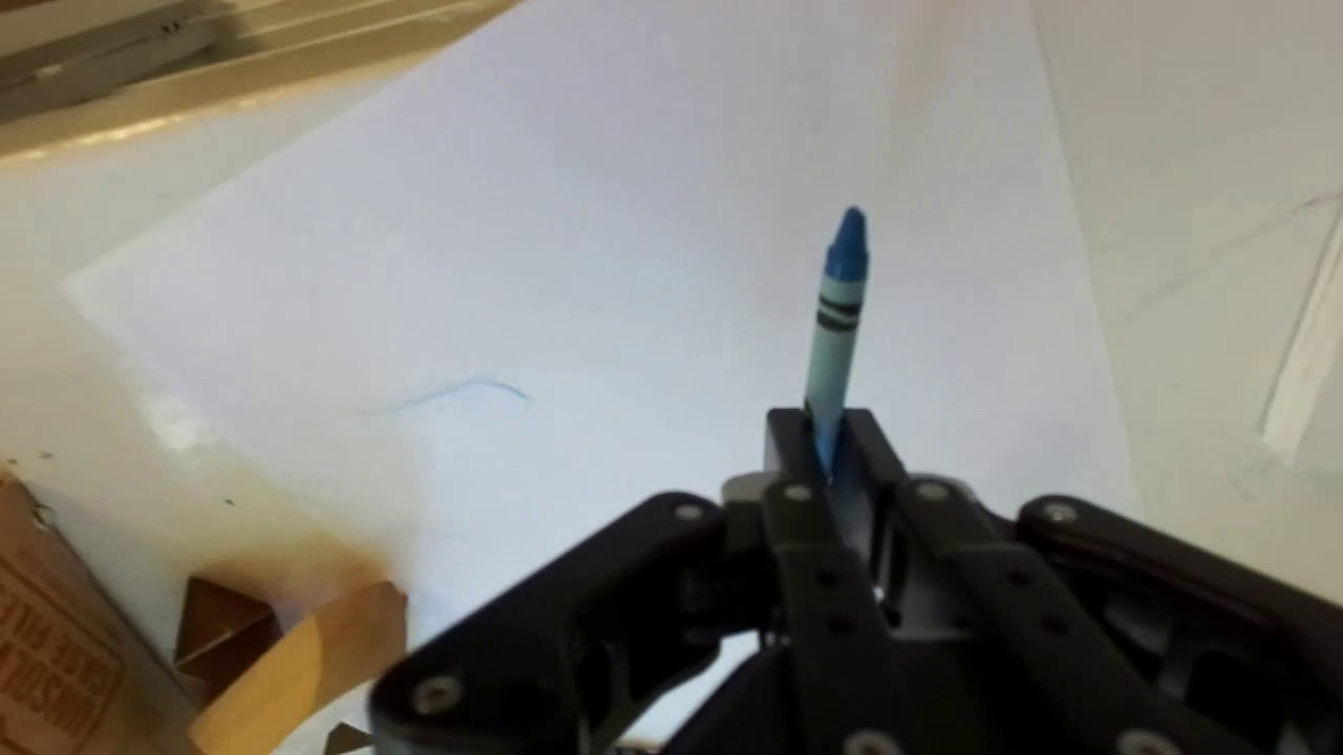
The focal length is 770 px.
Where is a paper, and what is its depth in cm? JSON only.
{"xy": [477, 310], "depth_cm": 18.6}
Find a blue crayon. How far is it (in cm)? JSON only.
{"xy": [846, 255], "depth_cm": 13.4}
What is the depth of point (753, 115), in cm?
16.4
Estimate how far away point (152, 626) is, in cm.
24.2
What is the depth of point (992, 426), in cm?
21.5
